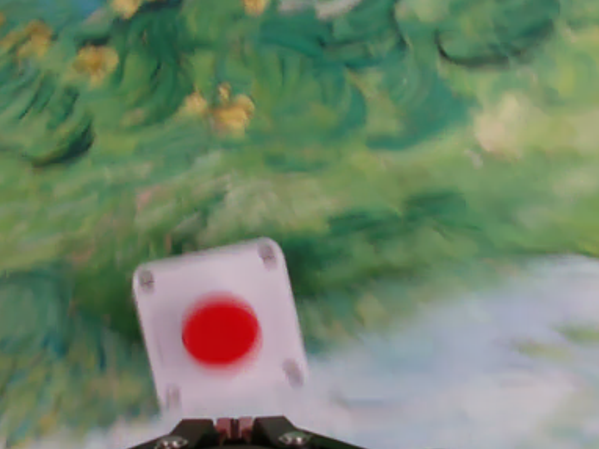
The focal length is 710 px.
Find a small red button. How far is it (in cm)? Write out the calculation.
Position in the image: (220, 325)
Edges: (184, 331), (259, 331)
Size in pixels = 259 - 184 = 75 px
True size ~ 3.4 cm
Distance = focal length * true size / size in pixels = 710 * 3.4 / 75 = 32.2 cm
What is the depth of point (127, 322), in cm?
40.6
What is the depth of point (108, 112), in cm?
40.0
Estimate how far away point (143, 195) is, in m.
0.403
